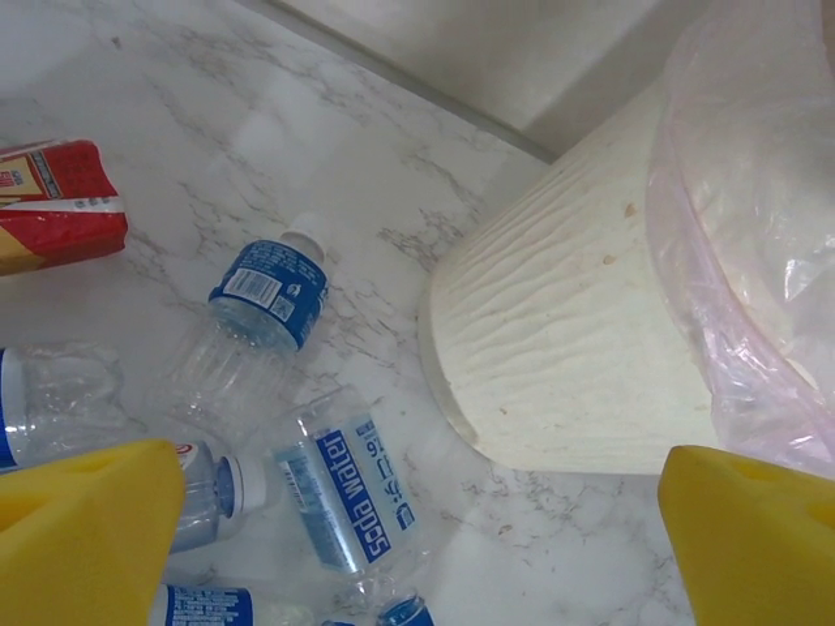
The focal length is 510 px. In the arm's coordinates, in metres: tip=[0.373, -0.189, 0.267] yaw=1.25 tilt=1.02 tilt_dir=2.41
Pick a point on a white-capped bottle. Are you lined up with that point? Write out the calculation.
White-capped bottle: pixel (178, 605)
Going straight down, the gripper lands at: (196, 494)
Offset right in the image ≈ -0.001 m
Offset up in the image ≈ -0.049 m
Image right, in the arm's axes = (cos(yaw), sin(yaw)) = (cos(1.25), sin(1.25)) = (0.315, 0.949)
Image up, in the arm's axes = (-sin(yaw), cos(yaw)) = (-0.949, 0.315)
Move = offset right · image right + offset up · image up = -0.001 · (0.315, 0.949) + (-0.049) · (-0.949, 0.315) = (0.046, -0.016) m
Goal = tip + move = (0.373, -0.189) + (0.046, -0.016) = (0.419, -0.205) m
Distance to move = √(0.046² + (-0.016)²) = 0.049 m
Lined up (within 0.02 m)? 0.049 ≥ 0.02, so no
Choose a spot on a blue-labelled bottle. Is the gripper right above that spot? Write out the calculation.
Blue-labelled bottle: pixel (332, 457)
Going straight down, the gripper lands at: (196, 494)
Offset right in the image ≈ 0.068 m
Offset up in the image ≈ 0.023 m
Image right, in the arm's axes = (cos(yaw), sin(yaw)) = (cos(1.25), sin(1.25)) = (0.315, 0.949)
Image up, in the arm's axes = (-sin(yaw), cos(yaw)) = (-0.949, 0.315)
Move = offset right · image right + offset up · image up = 0.068 · (0.315, 0.949) + 0.023 · (-0.949, 0.315) = (0.000, 0.072) m
Goal = tip + move = (0.373, -0.189) + (0.000, 0.072) = (0.373, -0.117) m
Distance to move = √(0.000² + 0.072²) = 0.072 m
Lined up (within 0.02 m)? 0.072 ≥ 0.02, so no
